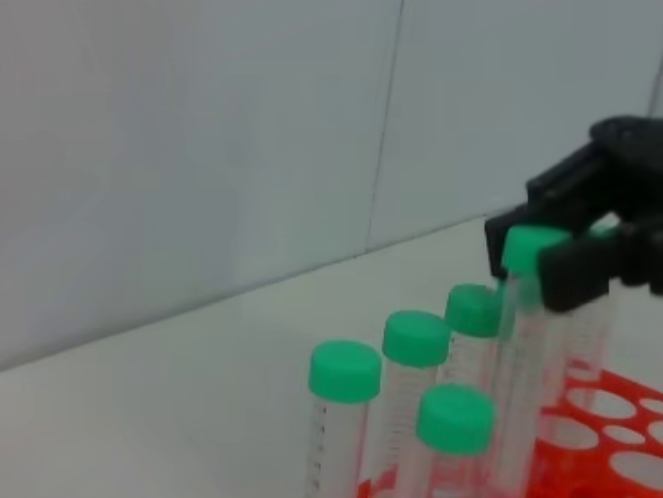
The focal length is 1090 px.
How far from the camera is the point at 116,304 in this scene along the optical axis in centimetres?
57.0

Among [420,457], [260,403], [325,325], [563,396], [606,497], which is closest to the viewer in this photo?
[420,457]

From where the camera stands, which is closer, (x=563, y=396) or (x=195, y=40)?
(x=563, y=396)

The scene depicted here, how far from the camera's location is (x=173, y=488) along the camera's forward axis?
0.448 m

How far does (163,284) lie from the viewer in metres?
0.590

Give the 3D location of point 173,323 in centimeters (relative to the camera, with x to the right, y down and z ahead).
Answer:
(-8.5, 4.0, 58.9)

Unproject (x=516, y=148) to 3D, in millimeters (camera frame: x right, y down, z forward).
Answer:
(138, -75, 821)

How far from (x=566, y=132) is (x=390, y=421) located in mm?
565

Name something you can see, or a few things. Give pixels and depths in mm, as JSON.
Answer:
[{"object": "tube", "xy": [508, 439], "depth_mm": 329}]

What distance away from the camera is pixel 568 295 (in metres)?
0.313

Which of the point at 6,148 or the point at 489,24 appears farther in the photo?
the point at 489,24

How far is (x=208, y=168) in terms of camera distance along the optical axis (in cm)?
58.5

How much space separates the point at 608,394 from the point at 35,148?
0.943 feet

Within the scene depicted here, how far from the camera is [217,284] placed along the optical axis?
0.622 m

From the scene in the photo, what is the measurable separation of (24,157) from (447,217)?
36.2 cm

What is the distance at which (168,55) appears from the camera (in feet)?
1.762

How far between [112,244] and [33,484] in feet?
0.494

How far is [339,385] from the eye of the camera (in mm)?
310
